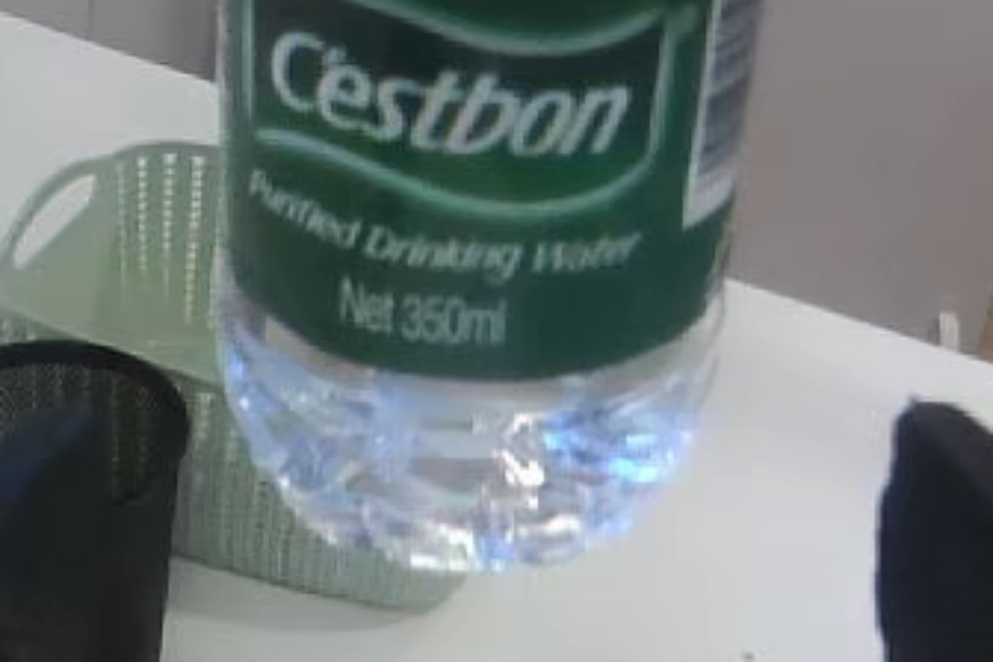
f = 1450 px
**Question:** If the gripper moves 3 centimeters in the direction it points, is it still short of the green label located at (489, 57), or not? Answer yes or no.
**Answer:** yes

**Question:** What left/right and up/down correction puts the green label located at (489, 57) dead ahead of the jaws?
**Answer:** 0.0 centimeters to the left and 2.2 centimeters up, roughly.

